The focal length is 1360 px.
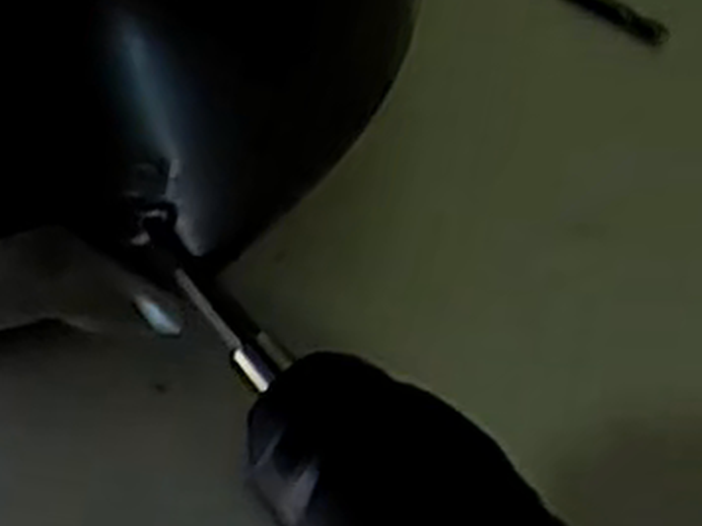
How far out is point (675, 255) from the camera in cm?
36.3

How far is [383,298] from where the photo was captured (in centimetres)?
35.2

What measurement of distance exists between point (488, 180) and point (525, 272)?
0.03 metres

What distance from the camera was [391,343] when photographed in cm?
34.2

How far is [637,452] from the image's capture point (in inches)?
12.56

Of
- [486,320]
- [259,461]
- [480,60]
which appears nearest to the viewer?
[259,461]

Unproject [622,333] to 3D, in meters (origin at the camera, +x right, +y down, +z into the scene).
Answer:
(0.069, 0.018, 0.346)

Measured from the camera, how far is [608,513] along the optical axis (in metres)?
0.30

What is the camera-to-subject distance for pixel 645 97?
398 millimetres

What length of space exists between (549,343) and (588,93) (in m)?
0.09

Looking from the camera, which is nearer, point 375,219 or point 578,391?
point 578,391

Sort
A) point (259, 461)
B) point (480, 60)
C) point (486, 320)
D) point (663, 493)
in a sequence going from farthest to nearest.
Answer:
point (480, 60)
point (486, 320)
point (663, 493)
point (259, 461)

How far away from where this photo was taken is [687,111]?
1.296 ft

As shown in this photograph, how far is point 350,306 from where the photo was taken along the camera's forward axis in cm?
34.8

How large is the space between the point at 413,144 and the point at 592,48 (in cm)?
6.9

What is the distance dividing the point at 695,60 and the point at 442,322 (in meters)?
0.12

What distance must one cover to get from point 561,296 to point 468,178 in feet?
0.15

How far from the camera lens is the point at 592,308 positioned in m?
0.35

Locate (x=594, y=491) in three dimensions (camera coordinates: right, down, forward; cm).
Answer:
(5.6, 5.2, 31.0)

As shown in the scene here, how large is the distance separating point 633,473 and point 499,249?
0.252 feet

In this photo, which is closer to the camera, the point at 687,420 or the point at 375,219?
the point at 687,420

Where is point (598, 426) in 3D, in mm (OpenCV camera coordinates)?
(59, 39, 325)
